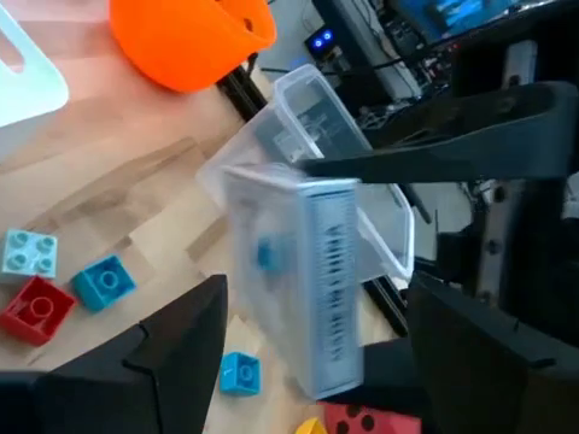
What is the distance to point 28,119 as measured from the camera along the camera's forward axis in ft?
0.762

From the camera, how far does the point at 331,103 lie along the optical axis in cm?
52.6

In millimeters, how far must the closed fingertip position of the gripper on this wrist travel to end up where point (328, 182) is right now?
30

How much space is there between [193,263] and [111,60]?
0.248 metres

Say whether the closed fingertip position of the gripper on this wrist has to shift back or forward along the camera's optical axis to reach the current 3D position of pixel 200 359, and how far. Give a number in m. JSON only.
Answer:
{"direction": "back", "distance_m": 0.030}

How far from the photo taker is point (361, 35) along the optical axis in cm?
103.7

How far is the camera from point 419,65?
50.27 inches

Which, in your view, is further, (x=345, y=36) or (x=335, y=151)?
(x=345, y=36)

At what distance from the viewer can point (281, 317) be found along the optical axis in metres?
0.125

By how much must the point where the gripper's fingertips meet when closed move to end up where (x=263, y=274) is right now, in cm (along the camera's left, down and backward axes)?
(1.7, 0.0, -2.5)

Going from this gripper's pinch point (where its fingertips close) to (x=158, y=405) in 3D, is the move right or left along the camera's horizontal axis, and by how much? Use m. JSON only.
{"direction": "left", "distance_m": 0.028}

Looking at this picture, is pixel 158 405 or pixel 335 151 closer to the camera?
pixel 158 405

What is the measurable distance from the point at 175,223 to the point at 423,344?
13.42 inches

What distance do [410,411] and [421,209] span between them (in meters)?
0.988

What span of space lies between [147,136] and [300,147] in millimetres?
173

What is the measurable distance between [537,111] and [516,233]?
4.7 centimetres

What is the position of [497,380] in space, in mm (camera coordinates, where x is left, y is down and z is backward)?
(-36, 28, -67)

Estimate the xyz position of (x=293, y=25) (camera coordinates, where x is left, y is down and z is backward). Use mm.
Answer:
(-38, -1811, -3709)

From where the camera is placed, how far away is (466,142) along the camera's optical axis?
120 millimetres

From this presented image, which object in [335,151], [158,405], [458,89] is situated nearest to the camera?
[158,405]

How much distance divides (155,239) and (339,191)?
303 millimetres

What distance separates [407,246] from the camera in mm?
476

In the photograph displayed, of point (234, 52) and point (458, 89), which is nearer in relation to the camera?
point (458, 89)

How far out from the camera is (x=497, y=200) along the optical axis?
147 millimetres

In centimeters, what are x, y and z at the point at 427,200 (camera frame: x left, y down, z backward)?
(-38.8, -4.5, -110.8)

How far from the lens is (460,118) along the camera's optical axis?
0.146m

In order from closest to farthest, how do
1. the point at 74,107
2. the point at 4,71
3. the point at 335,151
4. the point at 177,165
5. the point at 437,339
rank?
the point at 437,339, the point at 4,71, the point at 74,107, the point at 177,165, the point at 335,151
